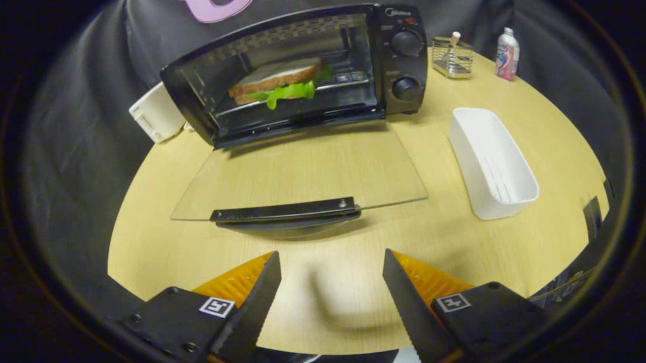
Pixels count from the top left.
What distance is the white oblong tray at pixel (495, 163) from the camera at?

The white oblong tray at pixel (495, 163) sits about 19.7 cm away.

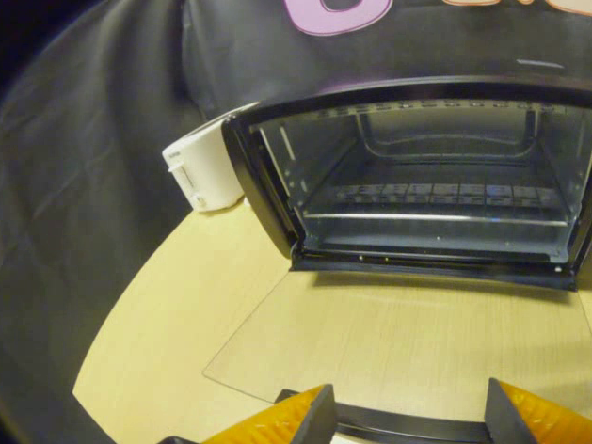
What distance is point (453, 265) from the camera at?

Point (453, 265) sits about 23.0 cm away.

